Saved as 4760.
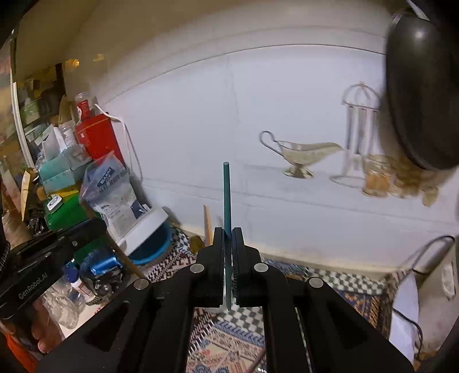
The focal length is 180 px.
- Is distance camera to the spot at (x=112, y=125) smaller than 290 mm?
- no
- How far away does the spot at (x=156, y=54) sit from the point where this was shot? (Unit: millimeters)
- approximately 260 mm
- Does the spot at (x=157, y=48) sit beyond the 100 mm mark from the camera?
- yes
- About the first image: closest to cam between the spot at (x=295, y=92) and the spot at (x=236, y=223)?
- the spot at (x=295, y=92)
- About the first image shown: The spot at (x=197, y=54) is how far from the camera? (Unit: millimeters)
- approximately 234 mm
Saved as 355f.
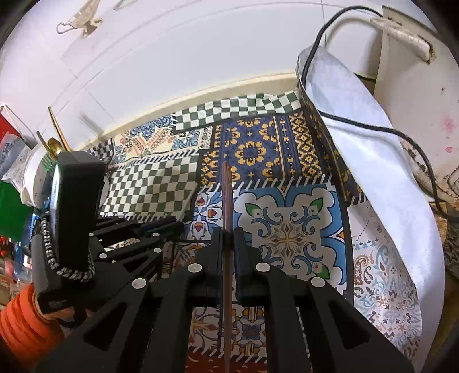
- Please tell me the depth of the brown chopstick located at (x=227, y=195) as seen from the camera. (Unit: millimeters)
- approximately 133 mm
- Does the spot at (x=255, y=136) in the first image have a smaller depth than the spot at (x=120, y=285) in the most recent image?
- no
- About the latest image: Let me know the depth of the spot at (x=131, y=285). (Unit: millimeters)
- approximately 62 mm
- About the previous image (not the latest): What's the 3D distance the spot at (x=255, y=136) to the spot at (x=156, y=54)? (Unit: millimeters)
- approximately 262 mm
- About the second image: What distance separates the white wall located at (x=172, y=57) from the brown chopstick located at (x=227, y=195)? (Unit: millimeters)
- approximately 246 mm
